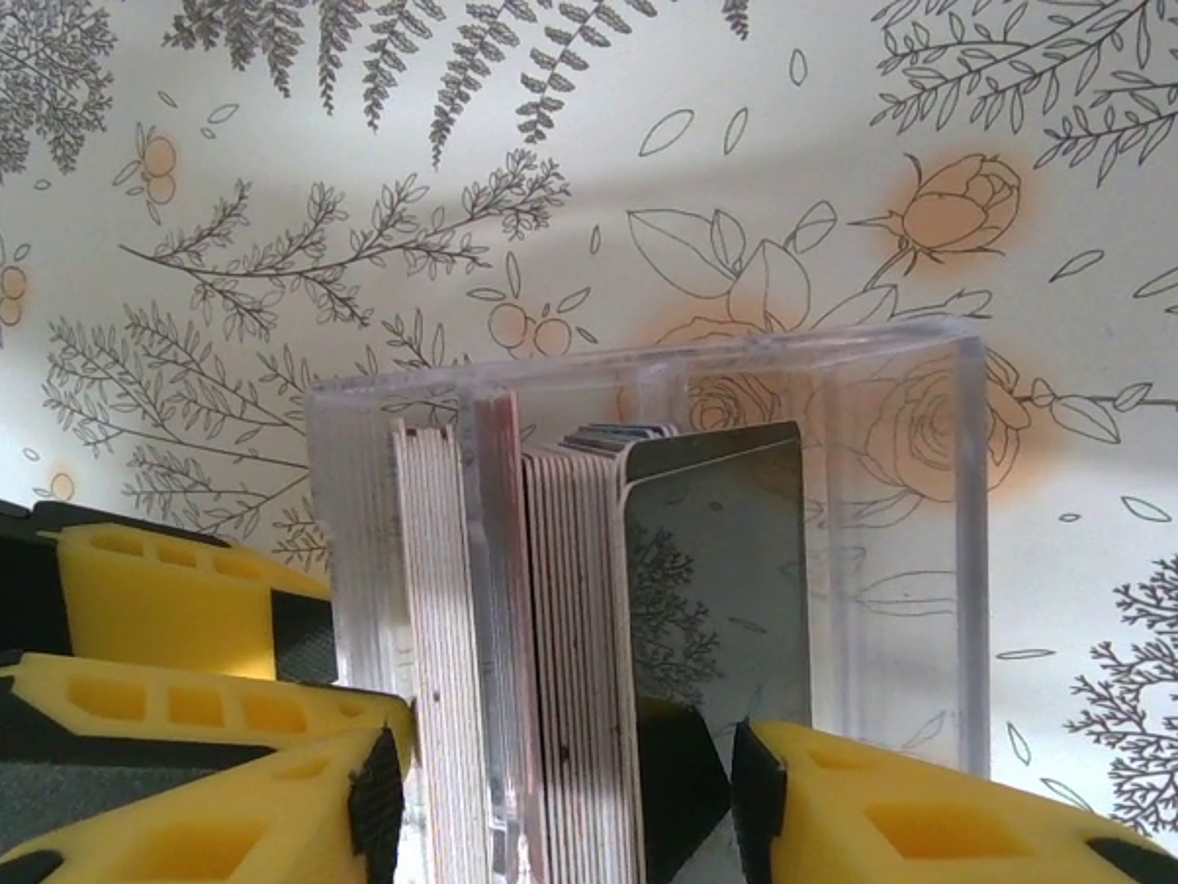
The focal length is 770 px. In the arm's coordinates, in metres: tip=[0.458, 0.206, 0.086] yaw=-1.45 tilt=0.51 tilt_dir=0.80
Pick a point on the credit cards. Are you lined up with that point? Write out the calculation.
Credit cards: pixel (582, 646)
Going straight down, the gripper lands at: (567, 759)
Error right in the image ~ 0.003 m
Error up in the image ~ 0.016 m
Image right, in the arm's axes = (cos(yaw), sin(yaw)) = (cos(-1.45), sin(-1.45)) = (0.121, -0.993)
Image up, in the arm's axes = (-sin(yaw), cos(yaw)) = (0.993, 0.121)
Move = error right * image right + error up * image up = 0.003 * (0.121, -0.993) + 0.016 * (0.993, 0.121) = (0.016, -0.001) m
Goal = tip + move = (0.458, 0.206) + (0.016, -0.001) = (0.474, 0.205) m
Distance to move = sqrt(0.016**2 + (-0.001)**2) = 0.016 m
Lined up (within 0.02 m)? 0.016 < 0.02, so yes
